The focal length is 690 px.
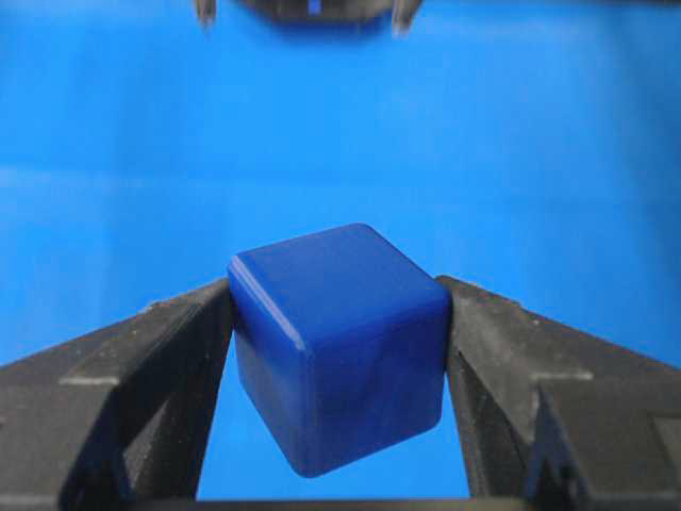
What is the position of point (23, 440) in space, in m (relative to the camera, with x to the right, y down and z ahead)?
(-0.035, 0.020, 0.078)

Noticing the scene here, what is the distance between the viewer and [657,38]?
2.015 feet

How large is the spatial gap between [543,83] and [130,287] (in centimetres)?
37.3

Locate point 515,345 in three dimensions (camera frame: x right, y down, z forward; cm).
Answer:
(2.7, 1.2, 10.4)

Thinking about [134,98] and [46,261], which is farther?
[134,98]

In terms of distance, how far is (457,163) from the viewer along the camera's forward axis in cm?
52.8

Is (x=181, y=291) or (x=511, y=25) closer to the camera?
(x=181, y=291)

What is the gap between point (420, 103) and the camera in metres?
0.562

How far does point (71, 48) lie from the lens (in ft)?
1.911

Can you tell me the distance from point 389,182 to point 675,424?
44.4 centimetres

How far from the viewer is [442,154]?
1.745 ft

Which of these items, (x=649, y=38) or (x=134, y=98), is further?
(x=649, y=38)

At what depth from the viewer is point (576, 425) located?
8.1 cm

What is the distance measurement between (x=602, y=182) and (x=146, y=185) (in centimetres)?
34.1

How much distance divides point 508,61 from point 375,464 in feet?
1.218

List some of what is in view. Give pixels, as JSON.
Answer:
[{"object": "block", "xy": [339, 341]}]

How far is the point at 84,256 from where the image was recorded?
46.8cm

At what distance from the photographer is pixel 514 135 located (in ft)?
1.790
